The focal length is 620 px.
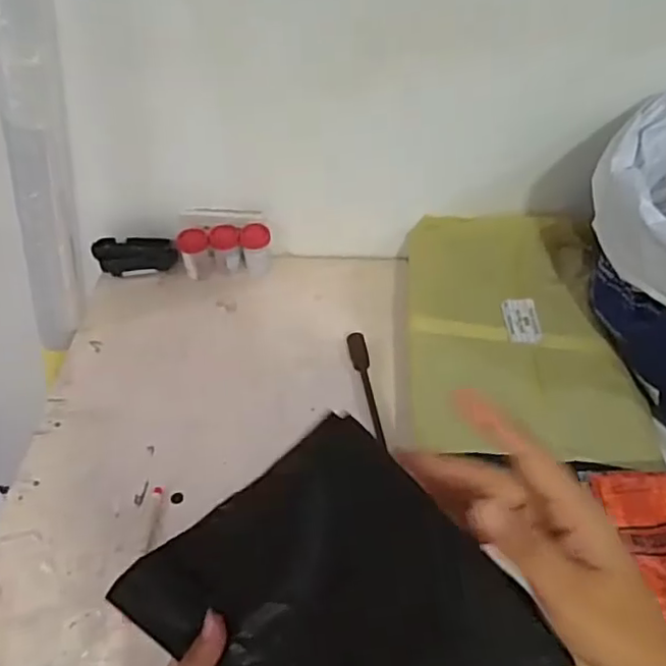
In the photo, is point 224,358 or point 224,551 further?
point 224,358

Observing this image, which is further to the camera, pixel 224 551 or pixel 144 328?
pixel 144 328

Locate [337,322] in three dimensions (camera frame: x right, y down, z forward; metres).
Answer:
(0.006, -0.015, 0.856)

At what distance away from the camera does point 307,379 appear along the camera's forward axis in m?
0.795

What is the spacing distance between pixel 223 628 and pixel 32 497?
0.437m

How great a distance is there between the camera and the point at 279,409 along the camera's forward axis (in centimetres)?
76.8

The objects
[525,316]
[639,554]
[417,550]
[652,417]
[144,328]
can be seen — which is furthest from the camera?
[144,328]

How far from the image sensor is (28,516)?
2.174 ft

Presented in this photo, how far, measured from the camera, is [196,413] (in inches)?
30.10

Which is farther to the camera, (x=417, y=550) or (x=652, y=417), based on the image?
(x=652, y=417)

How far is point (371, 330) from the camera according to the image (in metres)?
0.845

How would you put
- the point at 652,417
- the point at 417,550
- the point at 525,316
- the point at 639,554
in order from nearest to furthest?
the point at 417,550 → the point at 639,554 → the point at 652,417 → the point at 525,316

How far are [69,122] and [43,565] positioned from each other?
20.91 inches

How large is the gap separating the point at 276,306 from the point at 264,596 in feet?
1.926

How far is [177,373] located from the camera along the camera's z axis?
806mm

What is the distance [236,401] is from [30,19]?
0.459 metres

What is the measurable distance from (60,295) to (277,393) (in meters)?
0.313

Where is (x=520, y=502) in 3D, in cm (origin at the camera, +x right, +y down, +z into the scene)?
(8.6, 7.8, 28.4)

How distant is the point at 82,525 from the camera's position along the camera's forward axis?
25.96 inches

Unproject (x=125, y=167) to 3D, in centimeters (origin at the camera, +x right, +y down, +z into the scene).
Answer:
(-28.7, -23.0, 86.1)

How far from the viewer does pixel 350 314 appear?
0.866 meters

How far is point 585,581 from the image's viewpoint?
26.7cm

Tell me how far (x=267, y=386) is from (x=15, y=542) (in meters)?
0.322
